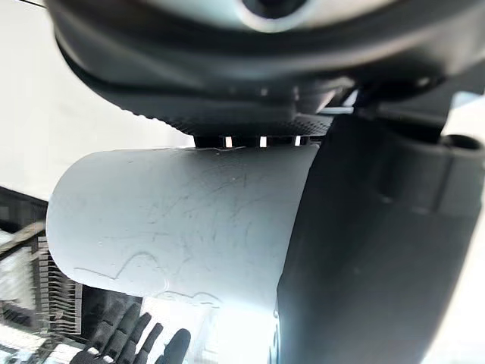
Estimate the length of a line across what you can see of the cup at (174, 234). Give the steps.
Physical size ≈ 5.7 cm
Opposite edges: (166, 295), (187, 148)
Size in pixels = √((187 - 166)² + (295 - 148)²) = 148 px
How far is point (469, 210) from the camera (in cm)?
4.4
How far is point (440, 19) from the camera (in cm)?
3.5
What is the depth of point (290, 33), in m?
0.040
